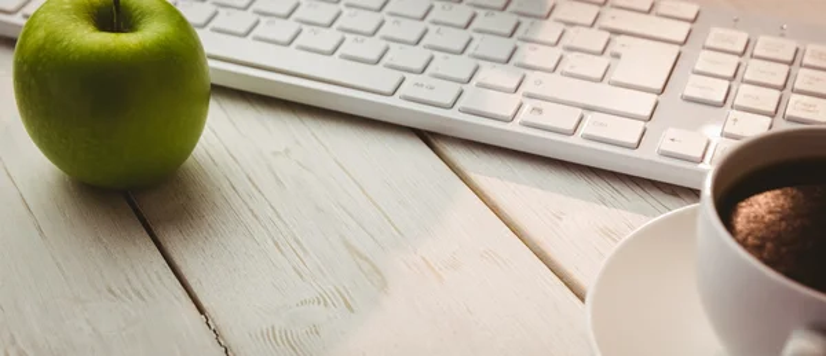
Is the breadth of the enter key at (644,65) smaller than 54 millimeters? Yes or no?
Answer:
Yes.
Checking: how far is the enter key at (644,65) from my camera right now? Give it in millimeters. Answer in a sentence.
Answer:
The enter key at (644,65) appears at a camera distance of 540 millimeters.
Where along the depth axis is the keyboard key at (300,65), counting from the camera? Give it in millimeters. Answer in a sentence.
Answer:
The keyboard key at (300,65) lies at roughly 545 millimeters from the camera.
